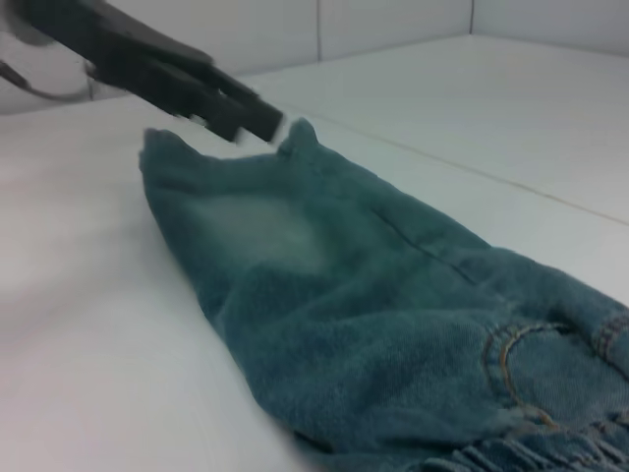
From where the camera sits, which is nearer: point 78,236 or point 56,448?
point 56,448

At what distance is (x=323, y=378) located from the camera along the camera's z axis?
28.7 cm

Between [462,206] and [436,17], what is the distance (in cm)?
74.6

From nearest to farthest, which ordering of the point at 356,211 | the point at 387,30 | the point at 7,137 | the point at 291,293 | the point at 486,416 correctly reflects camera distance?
1. the point at 486,416
2. the point at 291,293
3. the point at 356,211
4. the point at 7,137
5. the point at 387,30

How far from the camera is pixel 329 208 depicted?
0.451 meters

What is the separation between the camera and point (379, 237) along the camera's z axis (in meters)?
0.408

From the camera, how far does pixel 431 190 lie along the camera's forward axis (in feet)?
1.747

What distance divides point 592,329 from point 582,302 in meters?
0.019

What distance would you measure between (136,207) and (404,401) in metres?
0.338

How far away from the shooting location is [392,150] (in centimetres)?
63.4

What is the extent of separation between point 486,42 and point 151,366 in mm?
1040

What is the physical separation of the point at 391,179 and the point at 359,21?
569 millimetres

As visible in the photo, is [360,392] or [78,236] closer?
[360,392]

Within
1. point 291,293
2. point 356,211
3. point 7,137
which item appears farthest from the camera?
point 7,137

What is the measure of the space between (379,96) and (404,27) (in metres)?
0.322

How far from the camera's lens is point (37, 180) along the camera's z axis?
1.972 feet

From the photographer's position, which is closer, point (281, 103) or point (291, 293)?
point (291, 293)

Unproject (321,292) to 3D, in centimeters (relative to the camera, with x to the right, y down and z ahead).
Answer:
(0.1, 3.3, 35.2)

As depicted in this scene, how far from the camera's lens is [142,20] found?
82.5 centimetres

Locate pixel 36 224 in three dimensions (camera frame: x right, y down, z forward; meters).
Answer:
(-0.239, -0.011, 0.507)

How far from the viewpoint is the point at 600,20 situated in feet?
3.206

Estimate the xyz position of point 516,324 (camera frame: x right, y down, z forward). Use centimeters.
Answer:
(10.1, 4.5, 30.9)

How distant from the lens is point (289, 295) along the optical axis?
1.137 ft
